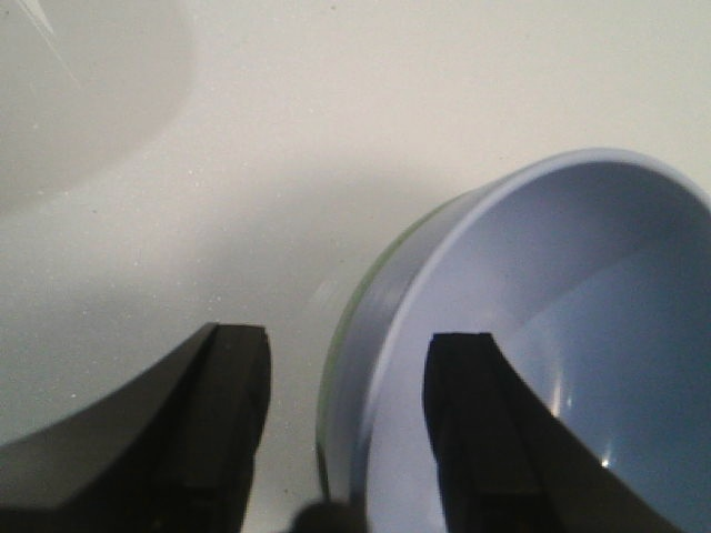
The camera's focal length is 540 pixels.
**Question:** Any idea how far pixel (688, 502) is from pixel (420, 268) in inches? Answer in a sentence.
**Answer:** It comes to 4.9 inches.

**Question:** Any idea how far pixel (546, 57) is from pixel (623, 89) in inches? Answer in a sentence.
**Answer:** It comes to 1.4 inches.

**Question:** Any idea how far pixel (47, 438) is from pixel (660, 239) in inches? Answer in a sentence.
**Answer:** It comes to 6.1 inches.

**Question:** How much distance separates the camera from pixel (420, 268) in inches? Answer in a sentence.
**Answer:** The depth is 4.4 inches.

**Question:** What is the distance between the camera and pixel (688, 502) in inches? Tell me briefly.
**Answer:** Depth: 6.5 inches.

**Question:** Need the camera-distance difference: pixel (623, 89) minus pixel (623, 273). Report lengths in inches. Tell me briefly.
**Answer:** Just about 2.2 inches.

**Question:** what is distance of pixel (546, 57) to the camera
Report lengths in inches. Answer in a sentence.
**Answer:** Pixel (546, 57) sits about 8.9 inches away.

